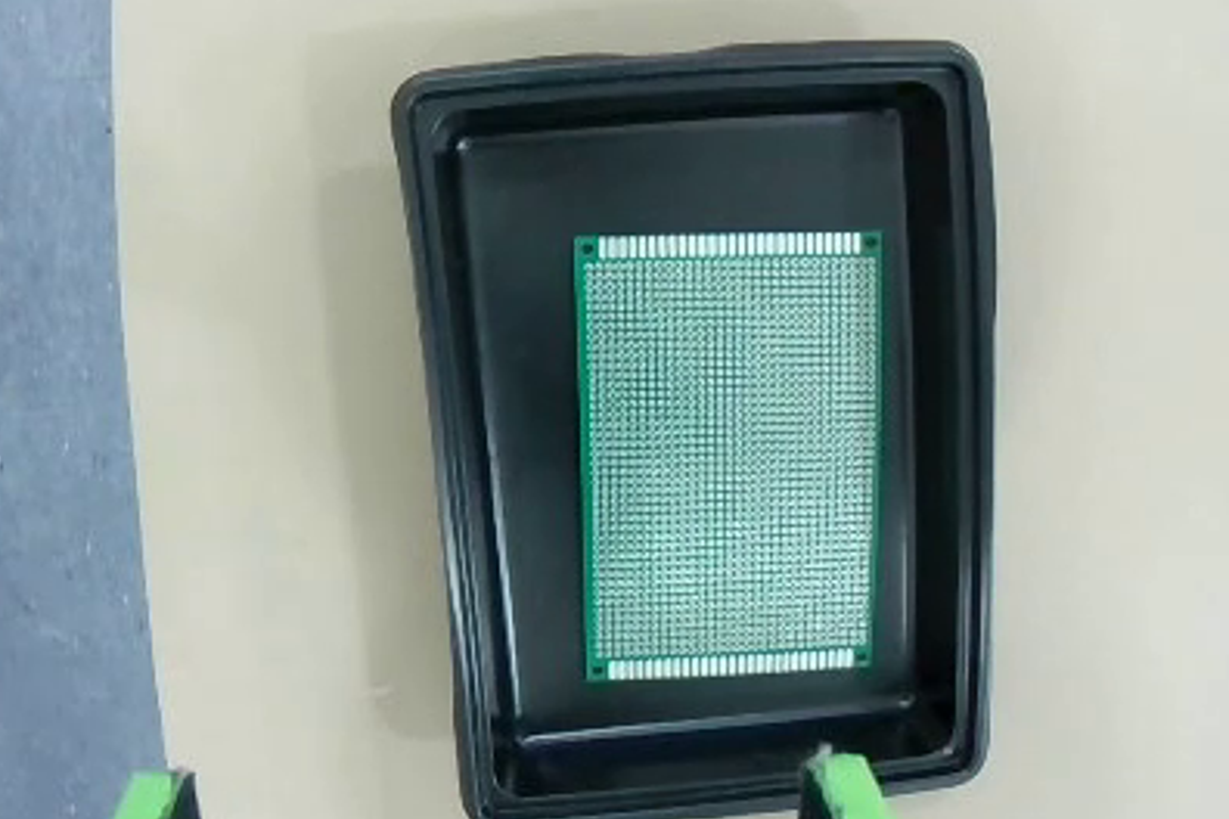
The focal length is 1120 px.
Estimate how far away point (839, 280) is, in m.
0.273
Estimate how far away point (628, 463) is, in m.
0.286
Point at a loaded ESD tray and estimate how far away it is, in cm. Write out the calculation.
Pixel: (501, 463)
Edge pixels: (434, 456), (990, 401)
Size in the image = sqrt((990 - 434)**2 + (456 - 401)**2) = 559 px
True size ~ 13.4 cm
Depth = focal length * true size / size in the image = 1120 * 13.4 / 559 = 26.8 cm
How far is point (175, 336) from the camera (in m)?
0.285
